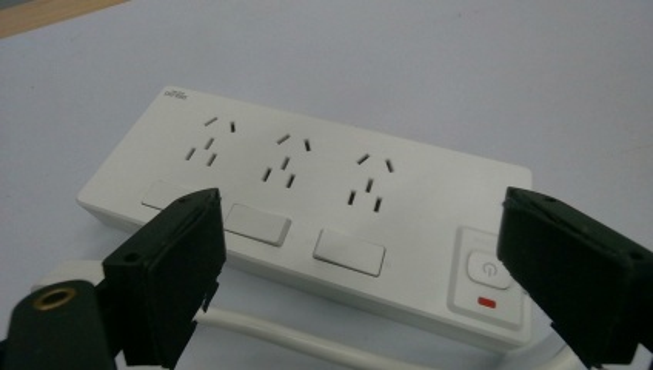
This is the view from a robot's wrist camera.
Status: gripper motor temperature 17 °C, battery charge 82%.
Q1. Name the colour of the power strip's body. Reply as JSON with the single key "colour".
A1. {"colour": "white"}

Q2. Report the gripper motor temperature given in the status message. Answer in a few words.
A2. 17 °C

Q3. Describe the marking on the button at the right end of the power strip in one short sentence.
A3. It has a power symbol, a broken circle with a short line at the top.

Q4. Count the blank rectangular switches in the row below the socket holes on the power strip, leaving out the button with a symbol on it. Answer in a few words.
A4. Three switches

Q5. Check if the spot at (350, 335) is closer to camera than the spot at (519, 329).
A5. no

